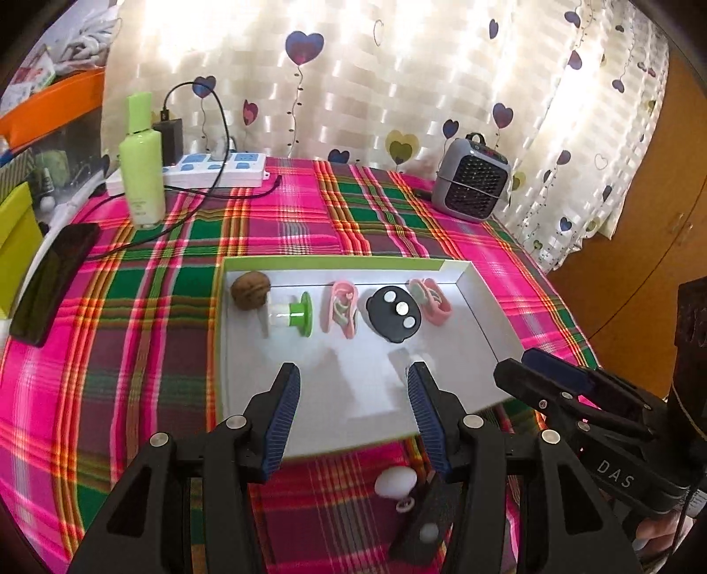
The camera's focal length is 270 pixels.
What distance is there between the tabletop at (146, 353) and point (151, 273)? Around 8.7cm
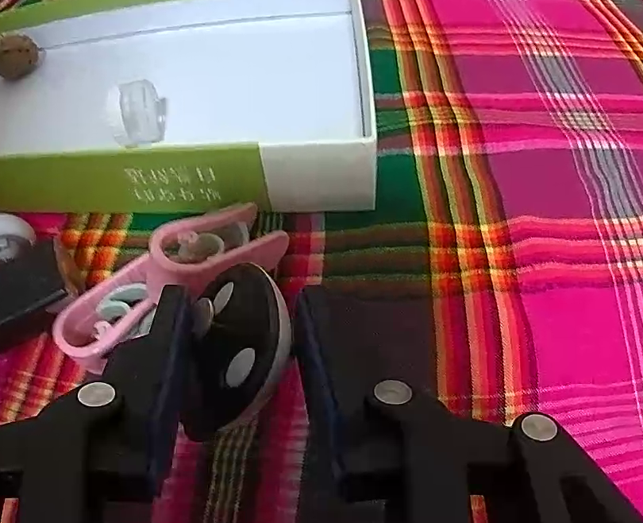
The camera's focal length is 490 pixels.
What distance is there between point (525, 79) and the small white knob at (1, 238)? Around 24.8cm
